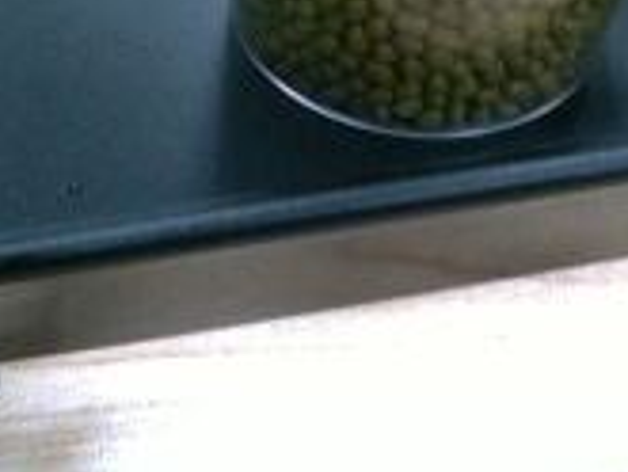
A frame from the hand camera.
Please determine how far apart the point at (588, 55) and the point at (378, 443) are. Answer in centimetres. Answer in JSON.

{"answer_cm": 6.8}

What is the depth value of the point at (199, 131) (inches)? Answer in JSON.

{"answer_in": 5.0}

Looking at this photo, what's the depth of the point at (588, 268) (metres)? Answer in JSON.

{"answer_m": 0.130}

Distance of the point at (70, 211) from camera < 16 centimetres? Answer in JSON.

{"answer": true}

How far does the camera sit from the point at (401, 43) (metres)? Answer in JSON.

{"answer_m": 0.114}

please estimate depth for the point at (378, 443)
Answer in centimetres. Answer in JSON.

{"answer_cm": 11.4}

